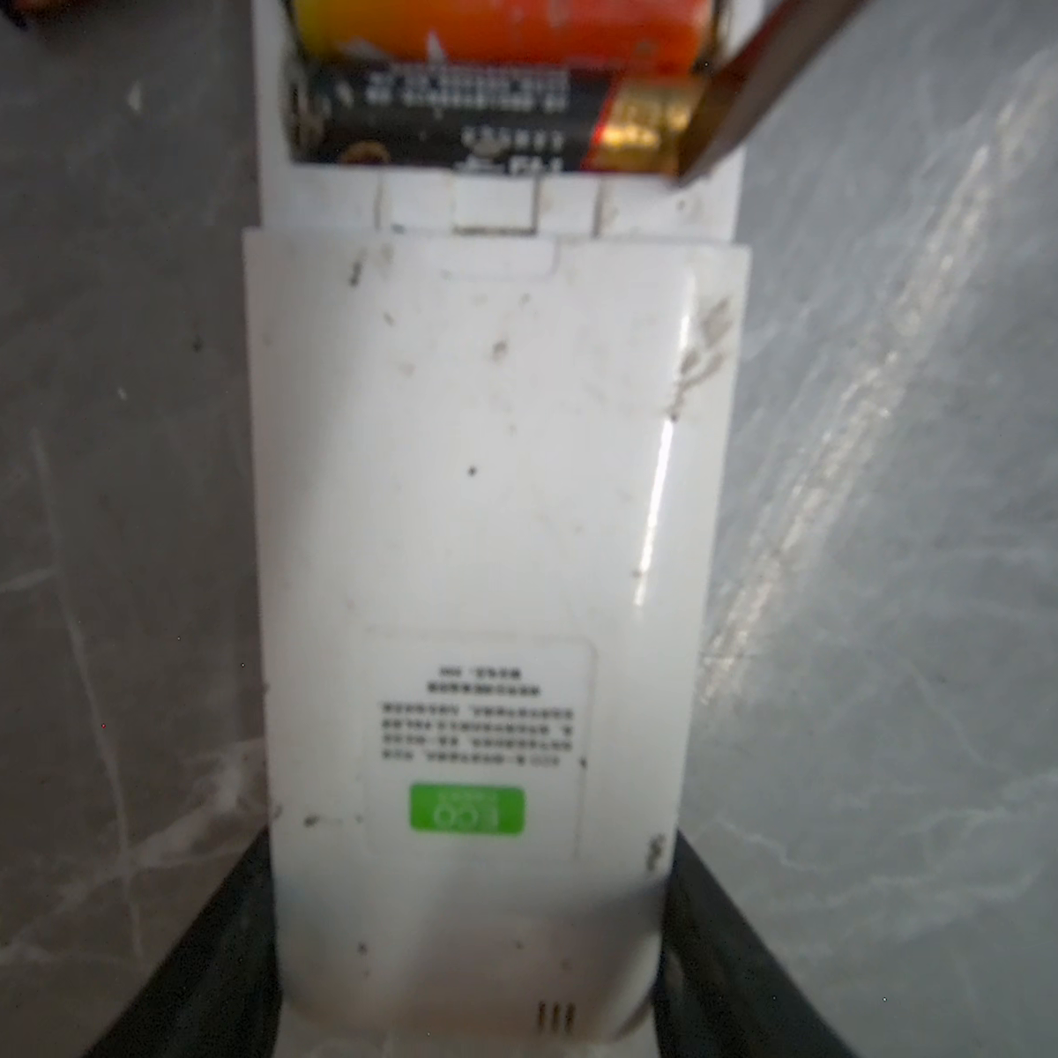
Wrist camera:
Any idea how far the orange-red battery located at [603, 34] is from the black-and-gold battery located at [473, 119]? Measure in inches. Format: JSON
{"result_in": 0.6}
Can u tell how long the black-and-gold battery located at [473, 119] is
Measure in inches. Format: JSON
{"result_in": 1.7}
